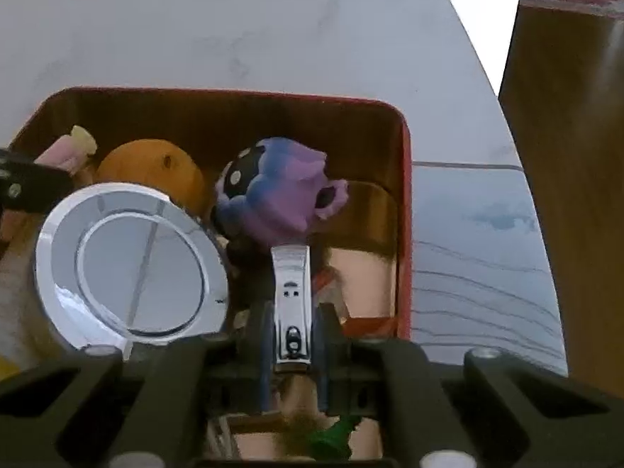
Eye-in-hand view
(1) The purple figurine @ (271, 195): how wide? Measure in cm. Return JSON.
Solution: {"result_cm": 5.4}
